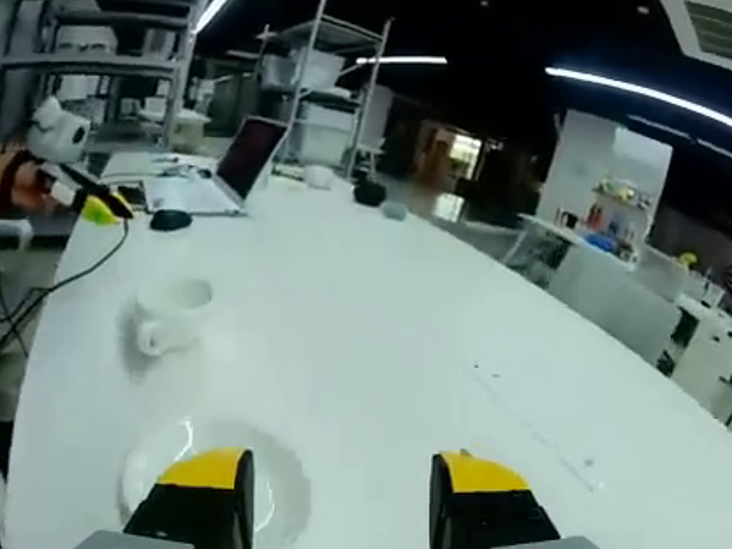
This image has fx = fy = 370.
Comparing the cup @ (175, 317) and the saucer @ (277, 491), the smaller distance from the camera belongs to the saucer.
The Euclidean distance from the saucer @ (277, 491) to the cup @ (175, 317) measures 8 in.
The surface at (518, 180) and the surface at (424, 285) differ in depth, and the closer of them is the surface at (424, 285).
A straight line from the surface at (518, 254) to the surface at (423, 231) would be 113 in long.
